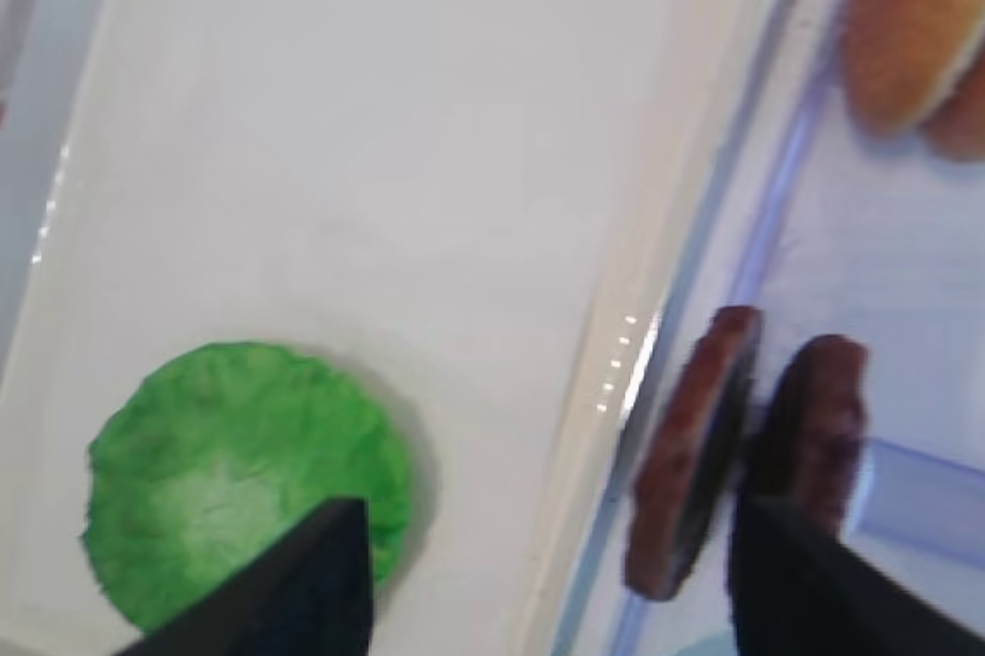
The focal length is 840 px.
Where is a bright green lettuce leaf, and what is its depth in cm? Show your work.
Pixel: (238, 436)
Edges: (88, 505), (403, 443)
Size in pixels = sqrt((403 - 88)**2 + (505 - 443)**2) = 321 px
True size ~ 11.8 cm
Depth = focal length * true size / size in pixels = 840 * 11.8 / 321 = 30.9 cm
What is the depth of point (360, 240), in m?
0.319
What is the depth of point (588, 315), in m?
0.312
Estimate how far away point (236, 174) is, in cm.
32.2
